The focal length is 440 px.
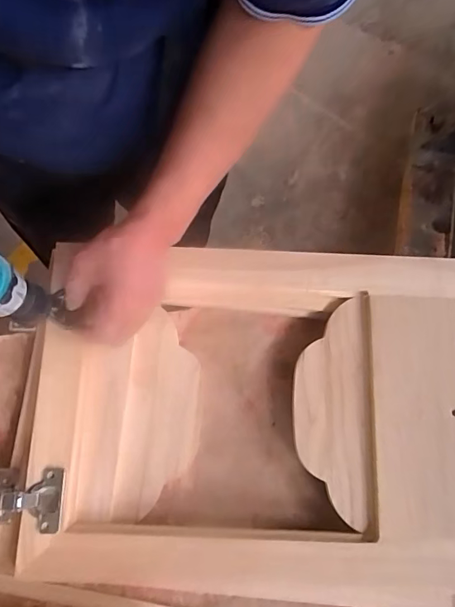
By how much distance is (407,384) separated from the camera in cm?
47.8

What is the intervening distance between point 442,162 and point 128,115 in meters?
1.167

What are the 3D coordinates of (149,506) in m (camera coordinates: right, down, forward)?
(-0.086, 0.225, 0.471)

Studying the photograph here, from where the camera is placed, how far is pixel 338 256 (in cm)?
51.3

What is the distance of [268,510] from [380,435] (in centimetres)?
14.8

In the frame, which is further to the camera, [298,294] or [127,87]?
[298,294]

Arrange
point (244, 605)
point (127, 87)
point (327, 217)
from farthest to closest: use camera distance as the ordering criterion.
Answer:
point (327, 217) → point (244, 605) → point (127, 87)

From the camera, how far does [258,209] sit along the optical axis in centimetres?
145.3

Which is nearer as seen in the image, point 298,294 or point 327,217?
point 298,294

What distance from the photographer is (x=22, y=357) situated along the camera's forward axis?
49.4 centimetres

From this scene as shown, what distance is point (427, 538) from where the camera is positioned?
43.4 cm

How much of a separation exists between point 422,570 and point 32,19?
1.852ft

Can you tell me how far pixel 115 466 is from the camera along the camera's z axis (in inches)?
18.33

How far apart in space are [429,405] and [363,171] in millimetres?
1189

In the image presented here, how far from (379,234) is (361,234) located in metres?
0.053

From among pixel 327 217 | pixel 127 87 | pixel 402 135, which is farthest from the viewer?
pixel 402 135

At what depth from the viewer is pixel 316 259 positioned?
1.671ft

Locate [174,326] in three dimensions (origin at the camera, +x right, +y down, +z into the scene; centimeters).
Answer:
(-6.4, 2.8, 52.2)

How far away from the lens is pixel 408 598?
0.430 meters

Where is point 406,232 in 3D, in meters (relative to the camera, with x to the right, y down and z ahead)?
(0.524, -0.206, 1.291)

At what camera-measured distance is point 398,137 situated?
1551 mm

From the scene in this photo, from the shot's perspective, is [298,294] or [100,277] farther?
[298,294]

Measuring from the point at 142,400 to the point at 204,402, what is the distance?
0.234 feet
